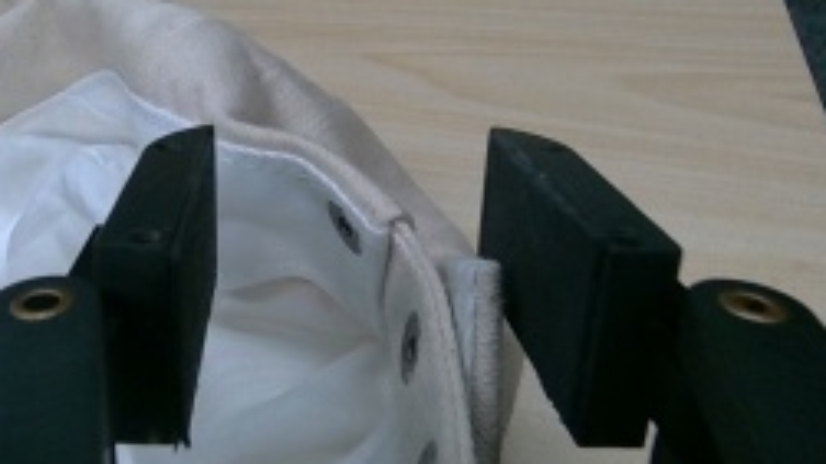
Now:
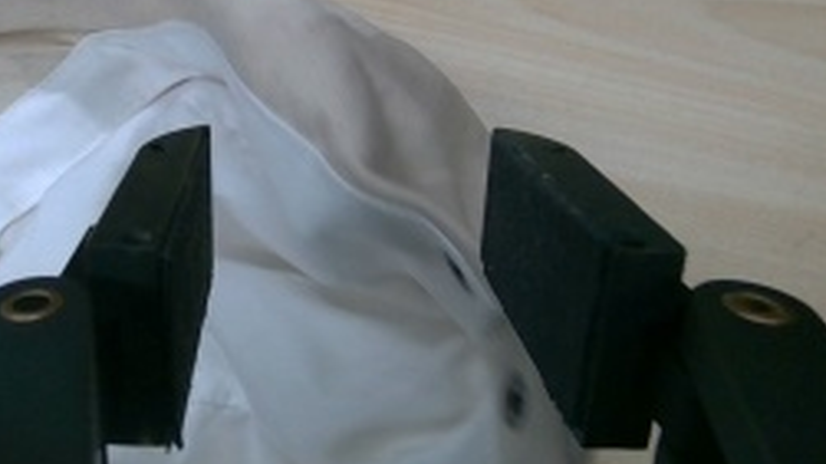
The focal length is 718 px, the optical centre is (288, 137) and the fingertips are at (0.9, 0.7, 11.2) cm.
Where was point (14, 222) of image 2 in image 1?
out of view
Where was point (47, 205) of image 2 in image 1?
out of view
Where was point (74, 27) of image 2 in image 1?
out of view
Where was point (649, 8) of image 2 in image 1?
[566, 85]
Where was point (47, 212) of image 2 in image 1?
out of view
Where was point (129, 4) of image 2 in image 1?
[42, 70]
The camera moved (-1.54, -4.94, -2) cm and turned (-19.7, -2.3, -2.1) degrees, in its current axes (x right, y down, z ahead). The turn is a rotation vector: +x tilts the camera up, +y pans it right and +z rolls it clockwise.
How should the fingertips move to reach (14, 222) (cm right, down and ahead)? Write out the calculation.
Same point in image 1: out of view, so can't triangulate
Depth by eye ≈ 22.7 cm
Right of the camera = (x - centre x) * depth / focal length = (14 - 288) * 22.7 / 718 = -8.7 cm
Down from the camera = (y - centre y) * depth / focal length = (222 - 137) * 22.7 / 718 = 2.7 cm
From the fingertips = (right, down, depth) - fingertips = (-8.7, 2.7, 22.7) - (0.9, 0.7, 11.2) = (-9.6, 2.0, 11.5) cm
Would the fingertips close on that exact spot? no
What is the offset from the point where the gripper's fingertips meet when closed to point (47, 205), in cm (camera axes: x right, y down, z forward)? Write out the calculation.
Same point in image 1: out of view, so can't triangulate
Depth by eye ≈ 22.0 cm
Right of the camera = (x - centre x) * depth / focal length = (47 - 288) * 22.0 / 718 = -7.4 cm
Down from the camera = (y - centre y) * depth / focal length = (205 - 137) * 22.0 / 718 = 2.1 cm
From the fingertips = (right, down, depth) - fingertips = (-7.4, 2.1, 22.0) - (0.9, 0.7, 11.2) = (-8.3, 1.4, 10.8) cm
Would the fingertips close on that exact spot? no
